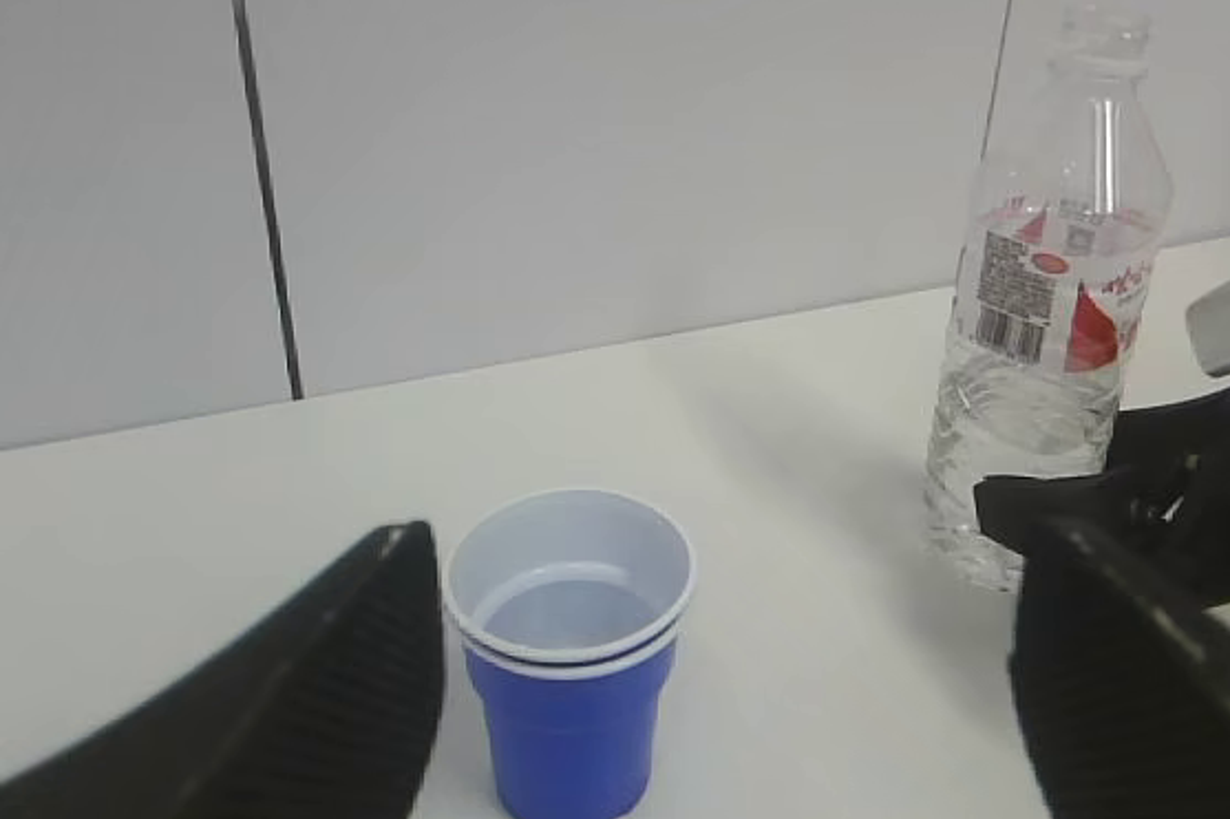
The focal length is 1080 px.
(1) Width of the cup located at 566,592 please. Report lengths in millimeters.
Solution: 62
